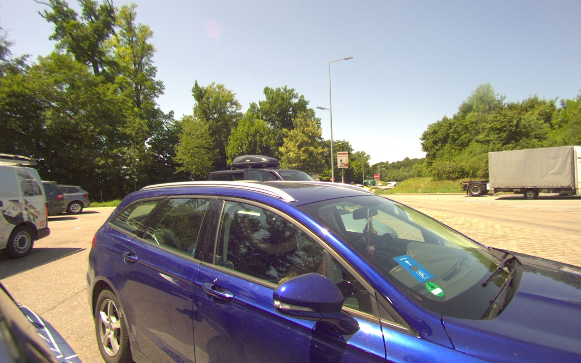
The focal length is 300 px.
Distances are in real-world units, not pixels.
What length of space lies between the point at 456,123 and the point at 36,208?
172 ft

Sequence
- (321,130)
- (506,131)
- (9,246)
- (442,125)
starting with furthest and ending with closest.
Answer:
(442,125) > (506,131) > (321,130) > (9,246)

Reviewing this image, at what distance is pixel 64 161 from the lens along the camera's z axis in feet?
80.3

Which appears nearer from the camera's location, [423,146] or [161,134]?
[161,134]

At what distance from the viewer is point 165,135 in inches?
1529

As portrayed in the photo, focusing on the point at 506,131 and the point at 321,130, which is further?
the point at 506,131

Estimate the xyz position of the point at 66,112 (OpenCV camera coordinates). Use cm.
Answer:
(-1985, -601, 2725)

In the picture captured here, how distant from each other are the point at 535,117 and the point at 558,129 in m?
3.74

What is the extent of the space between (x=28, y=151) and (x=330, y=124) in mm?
23811

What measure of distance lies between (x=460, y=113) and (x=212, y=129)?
155 ft

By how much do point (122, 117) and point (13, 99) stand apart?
10.3 metres

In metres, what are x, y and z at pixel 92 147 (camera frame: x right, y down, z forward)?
(-16.66, -2.76, 26.03)

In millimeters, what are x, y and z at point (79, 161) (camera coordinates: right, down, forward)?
(-19445, -1716, 28473)

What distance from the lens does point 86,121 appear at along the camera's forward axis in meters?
25.1

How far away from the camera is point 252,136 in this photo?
35.4 metres

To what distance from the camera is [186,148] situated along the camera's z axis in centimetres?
3086

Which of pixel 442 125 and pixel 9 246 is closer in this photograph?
pixel 9 246

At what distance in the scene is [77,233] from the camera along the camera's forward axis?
9.61 metres

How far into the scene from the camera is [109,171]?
1059 inches

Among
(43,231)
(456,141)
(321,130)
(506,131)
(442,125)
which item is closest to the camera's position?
(43,231)

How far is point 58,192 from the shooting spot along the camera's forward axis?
1322 cm

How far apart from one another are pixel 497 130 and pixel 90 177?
45.4 meters

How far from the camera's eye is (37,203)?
6828 mm
